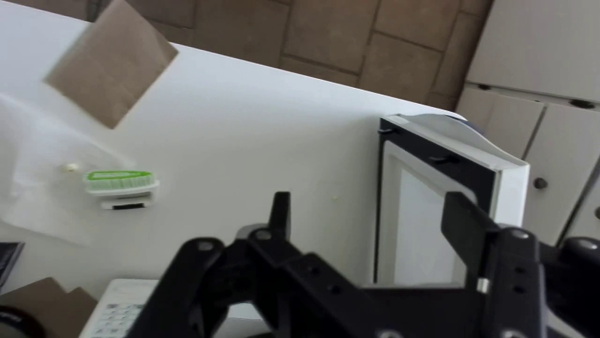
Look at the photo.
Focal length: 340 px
Who is nearer to the camera, the green-white brush near (119, 184) or the spot at (582, 128)?
The green-white brush near (119, 184) is closer.
How far is the spot at (281, 117) from me, looking through this camera?
58.0 cm or so.
What's nearer the camera in this picture, the spot at (304, 242) or the spot at (559, 203)?
That would be the spot at (304, 242).
depth of the spot at (50, 203)
Estimated at 56.6 cm.
